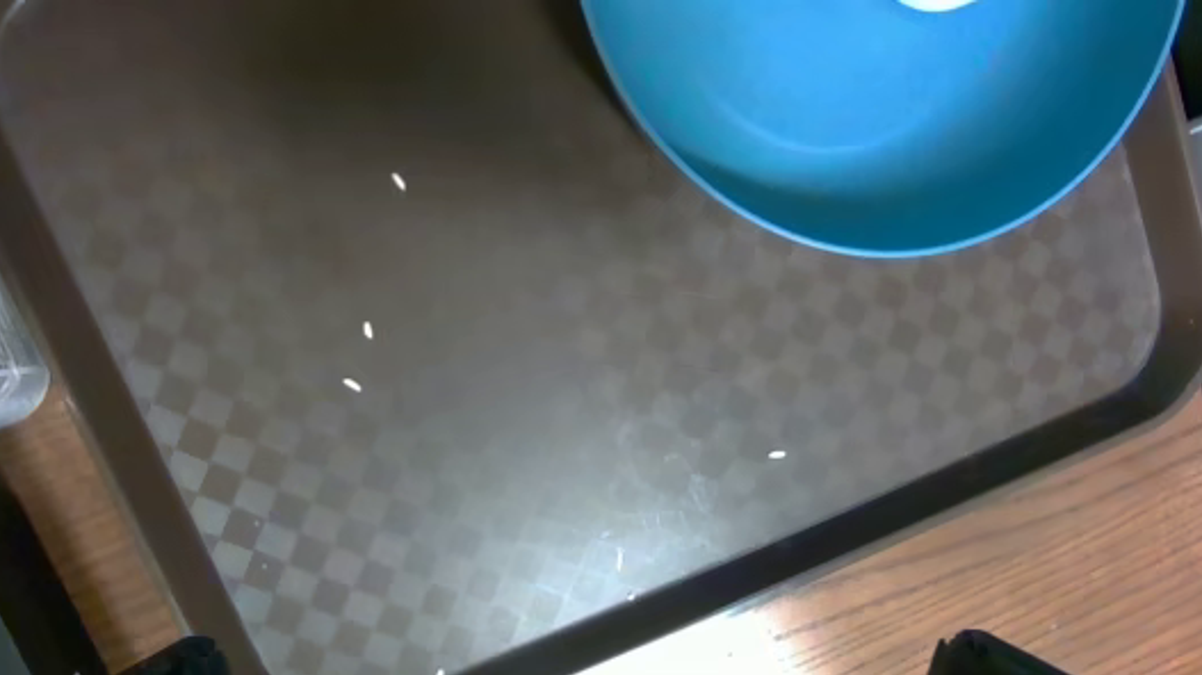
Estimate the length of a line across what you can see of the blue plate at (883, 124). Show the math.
Actual size ≈ 15.5 cm
Edge pixels: (646, 128), (1125, 128)
Size in the image = 1125 - 646 = 479 px
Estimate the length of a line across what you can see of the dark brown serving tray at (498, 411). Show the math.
Actual size ≈ 42.2 cm
Edge pixels: (65, 380), (1196, 380)
Size in the image = 1196 - 65 = 1131 px
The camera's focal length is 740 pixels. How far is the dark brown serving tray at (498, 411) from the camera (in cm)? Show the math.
Depth = focal length * actual size / size in the image = 740 * 42.2 / 1131 = 27.6 cm
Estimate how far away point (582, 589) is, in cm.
28.4
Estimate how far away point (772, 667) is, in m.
0.299
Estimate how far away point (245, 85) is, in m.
0.249
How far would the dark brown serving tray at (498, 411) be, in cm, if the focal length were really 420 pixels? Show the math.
Depth = focal length * actual size / size in the image = 420 * 42.2 / 1131 = 15.7 cm
